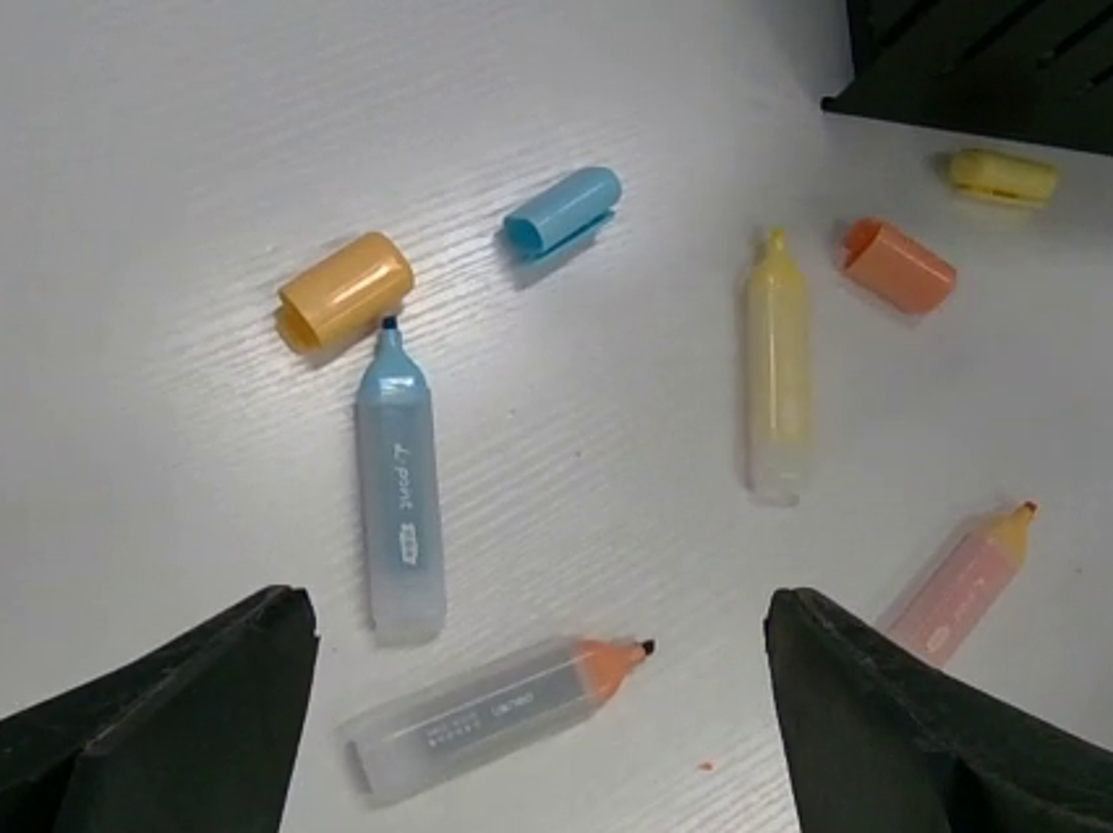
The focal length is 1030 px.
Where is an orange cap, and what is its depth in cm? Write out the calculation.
Location: (887, 259)
Endpoints: (846, 235), (942, 298)
Size in pixels = sqrt((942 - 846)**2 + (298 - 235)**2) = 115 px
Real size ~ 4.5 cm
Depth = focal length * real size / size in pixels = 1030 * 4.5 / 115 = 40.3 cm
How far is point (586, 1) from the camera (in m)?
0.39
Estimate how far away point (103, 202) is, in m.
0.32
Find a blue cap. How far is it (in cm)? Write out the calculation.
Location: (560, 218)
Endpoints: (512, 249), (618, 181)
Size in pixels = sqrt((618 - 512)**2 + (249 - 181)**2) = 126 px
Real size ~ 4.4 cm
Depth = focal length * real size / size in pixels = 1030 * 4.4 / 126 = 36.0 cm
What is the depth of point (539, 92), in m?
0.38
